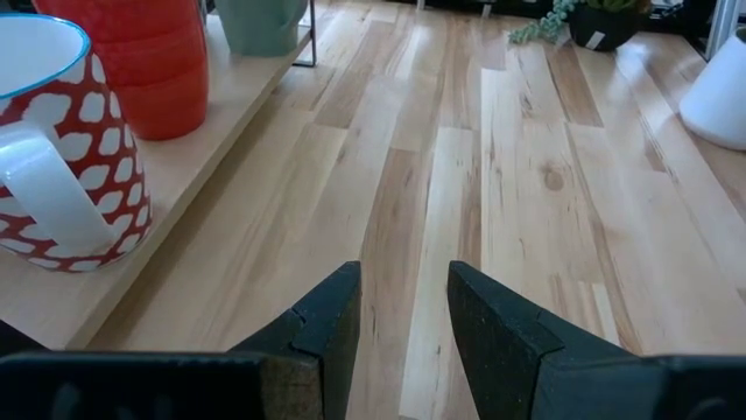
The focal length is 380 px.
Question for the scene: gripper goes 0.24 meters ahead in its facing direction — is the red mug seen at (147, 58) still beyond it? No
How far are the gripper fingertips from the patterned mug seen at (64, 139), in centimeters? Approximately 14.7 centimeters.
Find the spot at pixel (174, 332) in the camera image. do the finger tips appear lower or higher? In the camera image, the finger tips appear higher than the spot at pixel (174, 332).
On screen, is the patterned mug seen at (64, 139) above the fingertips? Yes.
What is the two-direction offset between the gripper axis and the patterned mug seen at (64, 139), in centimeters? Move 13.3 centimeters to the left and 3.2 centimeters up.
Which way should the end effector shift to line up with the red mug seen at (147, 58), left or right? Left, I think.
